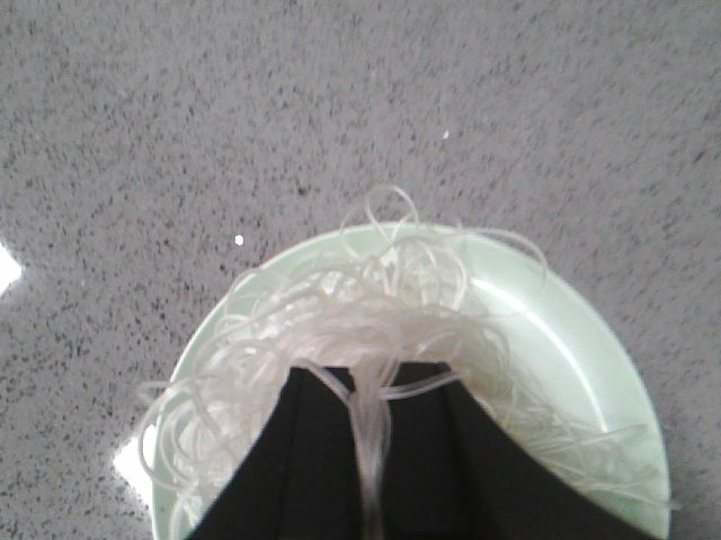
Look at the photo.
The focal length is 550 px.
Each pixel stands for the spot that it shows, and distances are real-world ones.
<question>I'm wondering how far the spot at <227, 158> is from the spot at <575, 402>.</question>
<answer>~0.198 m</answer>
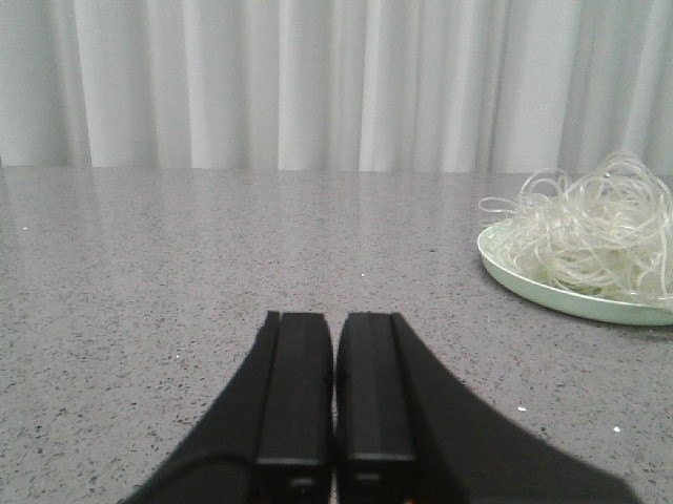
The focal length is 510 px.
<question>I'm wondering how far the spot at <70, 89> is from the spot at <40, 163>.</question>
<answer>~0.126 m</answer>
